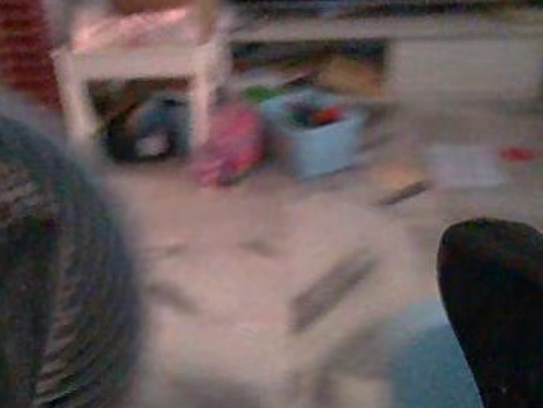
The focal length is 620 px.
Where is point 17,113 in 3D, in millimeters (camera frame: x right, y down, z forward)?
(-131, -46, 303)

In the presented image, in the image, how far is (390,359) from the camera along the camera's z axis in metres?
0.41

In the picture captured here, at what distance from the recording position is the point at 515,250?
0.08 m

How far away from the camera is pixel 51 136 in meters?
0.31

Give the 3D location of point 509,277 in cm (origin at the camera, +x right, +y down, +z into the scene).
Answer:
(3.0, 0.9, 8.1)

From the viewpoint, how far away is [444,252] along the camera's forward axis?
9.8cm

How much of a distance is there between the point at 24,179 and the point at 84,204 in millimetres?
35

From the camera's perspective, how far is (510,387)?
84mm

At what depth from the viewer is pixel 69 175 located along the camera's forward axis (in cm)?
32.2

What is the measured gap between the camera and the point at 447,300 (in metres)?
0.10

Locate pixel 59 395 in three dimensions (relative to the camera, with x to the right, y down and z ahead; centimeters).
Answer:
(-12.3, 11.1, 34.2)

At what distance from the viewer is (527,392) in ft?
0.26

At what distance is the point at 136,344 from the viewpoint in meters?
0.34

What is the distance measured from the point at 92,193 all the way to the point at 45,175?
2.7 cm
